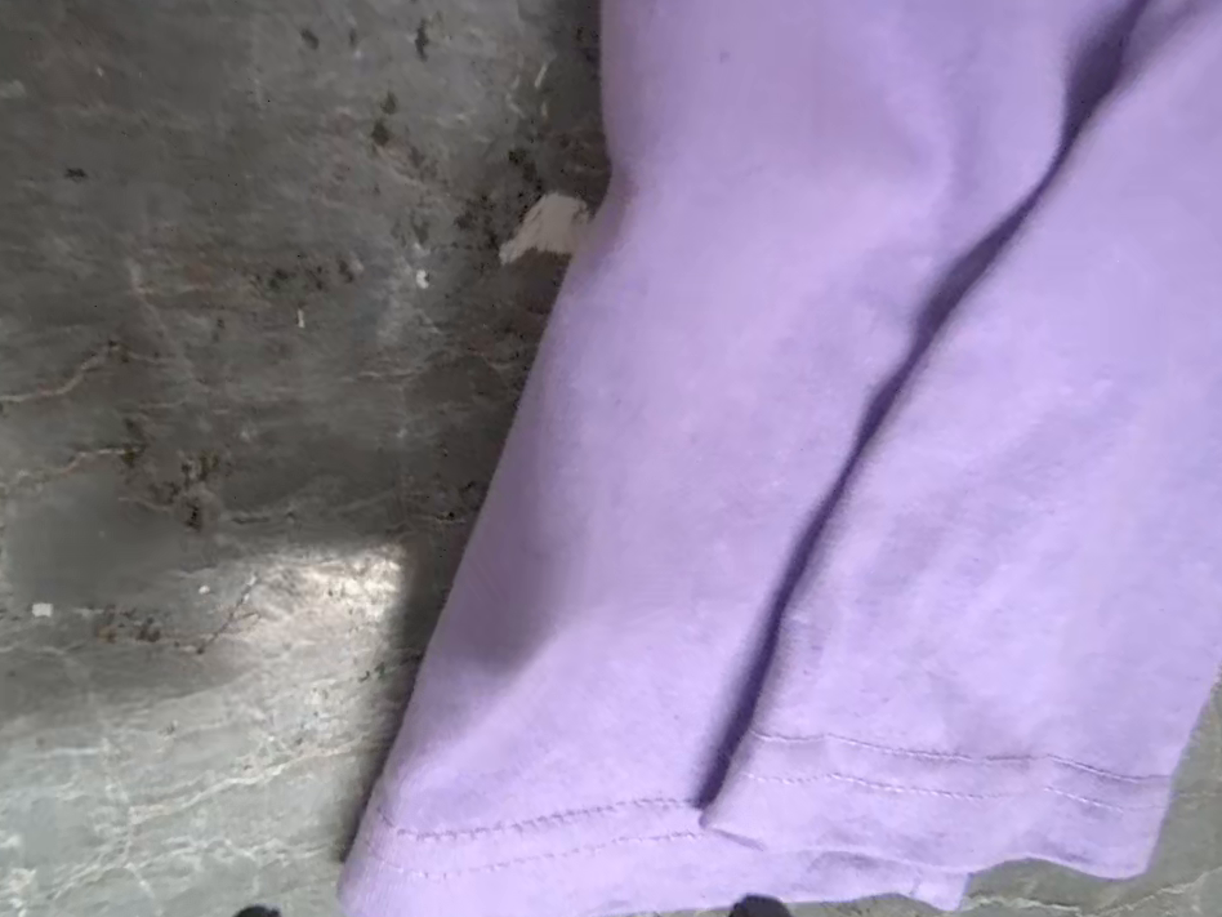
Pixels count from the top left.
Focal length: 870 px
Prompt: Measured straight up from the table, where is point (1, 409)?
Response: Measured up from the table, point (1, 409) is at 0 mm.

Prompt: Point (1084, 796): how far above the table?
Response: Point (1084, 796) is 15 mm above the table.

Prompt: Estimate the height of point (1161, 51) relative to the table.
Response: Point (1161, 51) is 17 mm above the table.

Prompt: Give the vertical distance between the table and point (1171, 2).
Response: Measured up from the table, point (1171, 2) is at 17 mm.

